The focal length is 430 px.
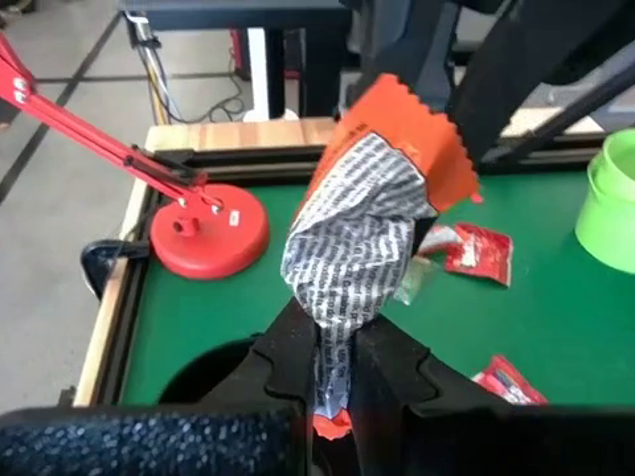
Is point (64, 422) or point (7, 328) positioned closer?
point (64, 422)

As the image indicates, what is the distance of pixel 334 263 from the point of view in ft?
0.296

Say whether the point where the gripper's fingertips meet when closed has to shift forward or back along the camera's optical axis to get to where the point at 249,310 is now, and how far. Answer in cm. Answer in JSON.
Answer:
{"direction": "forward", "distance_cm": 35.8}

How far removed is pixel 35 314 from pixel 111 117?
52.65 inches

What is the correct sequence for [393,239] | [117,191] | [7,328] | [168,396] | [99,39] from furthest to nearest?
[99,39]
[117,191]
[7,328]
[168,396]
[393,239]

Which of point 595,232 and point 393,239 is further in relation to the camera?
point 595,232

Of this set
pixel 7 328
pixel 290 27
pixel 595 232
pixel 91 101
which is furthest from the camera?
pixel 91 101

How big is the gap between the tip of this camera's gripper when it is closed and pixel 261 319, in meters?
0.363

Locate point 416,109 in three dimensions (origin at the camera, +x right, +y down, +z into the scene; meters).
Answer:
(0.020, -0.026, 0.089)

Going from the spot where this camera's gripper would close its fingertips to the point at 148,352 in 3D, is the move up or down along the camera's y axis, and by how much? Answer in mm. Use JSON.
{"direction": "down", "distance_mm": 97}

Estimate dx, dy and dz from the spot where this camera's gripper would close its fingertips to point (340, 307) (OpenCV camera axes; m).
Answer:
(0.002, -0.006, -0.020)

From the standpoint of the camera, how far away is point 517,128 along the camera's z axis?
0.729 meters

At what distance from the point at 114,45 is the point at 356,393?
358.4cm

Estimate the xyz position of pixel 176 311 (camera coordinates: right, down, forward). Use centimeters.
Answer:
(-15.6, 8.1, 46.3)

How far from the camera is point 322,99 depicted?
90.1cm

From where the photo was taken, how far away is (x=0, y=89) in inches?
14.76

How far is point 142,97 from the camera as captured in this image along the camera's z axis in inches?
98.00

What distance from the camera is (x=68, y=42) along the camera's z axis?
3.046m

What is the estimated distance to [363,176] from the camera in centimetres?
8.9

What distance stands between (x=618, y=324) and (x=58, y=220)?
1909mm

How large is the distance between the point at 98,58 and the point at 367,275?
338.8 cm

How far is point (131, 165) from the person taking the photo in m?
0.434

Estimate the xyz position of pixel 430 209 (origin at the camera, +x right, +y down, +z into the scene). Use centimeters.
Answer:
(2.3, -0.6, 9.2)

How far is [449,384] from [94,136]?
446 millimetres

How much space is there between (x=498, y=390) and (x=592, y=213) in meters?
0.268

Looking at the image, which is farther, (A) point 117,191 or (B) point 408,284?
(A) point 117,191

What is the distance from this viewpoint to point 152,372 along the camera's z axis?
1.351ft
